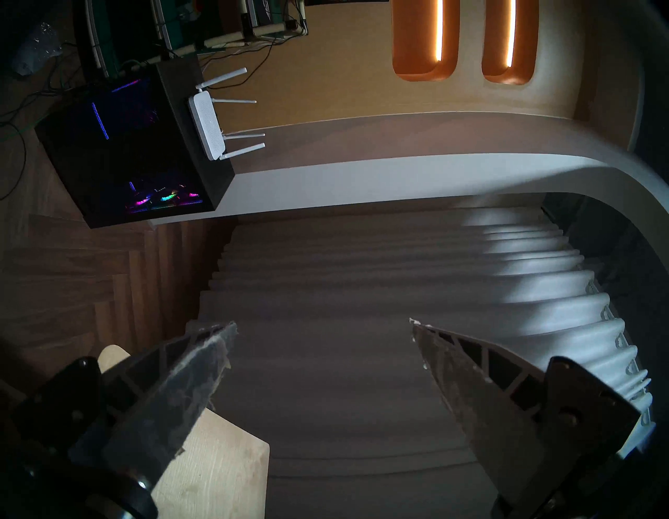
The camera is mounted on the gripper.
The estimated depth of point (541, 344) from the camera is 1223 mm.
The estimated depth of point (538, 57) from the camera is 1132 mm.
The estimated depth of point (512, 206) from the camera is 2148 mm.
The estimated depth of point (367, 22) from the camera is 1133 mm.
The estimated depth of point (374, 246) from the camera is 1890 mm.
